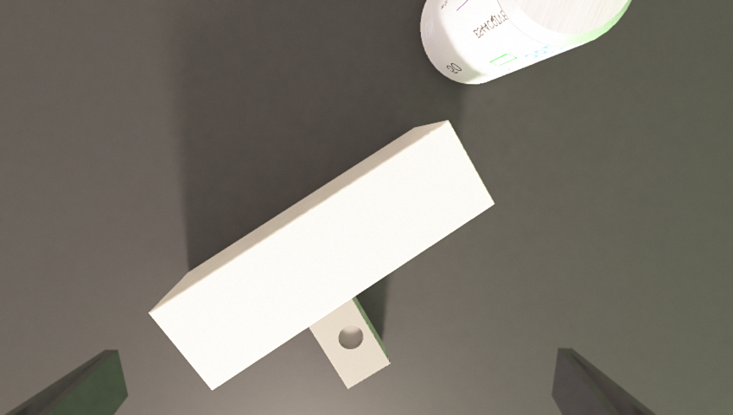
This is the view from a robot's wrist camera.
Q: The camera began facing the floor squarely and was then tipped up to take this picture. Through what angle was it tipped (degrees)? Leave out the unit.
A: 12
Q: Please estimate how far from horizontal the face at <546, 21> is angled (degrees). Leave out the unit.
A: 0
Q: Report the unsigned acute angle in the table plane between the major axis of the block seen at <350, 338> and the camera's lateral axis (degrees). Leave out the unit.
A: 61
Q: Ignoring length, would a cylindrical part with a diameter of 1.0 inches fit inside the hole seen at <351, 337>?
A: no
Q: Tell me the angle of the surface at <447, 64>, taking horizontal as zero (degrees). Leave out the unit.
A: 90
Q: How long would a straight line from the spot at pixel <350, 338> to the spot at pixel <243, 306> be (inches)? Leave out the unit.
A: 3.5
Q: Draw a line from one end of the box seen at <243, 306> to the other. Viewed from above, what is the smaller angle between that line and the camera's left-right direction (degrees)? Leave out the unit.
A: 32
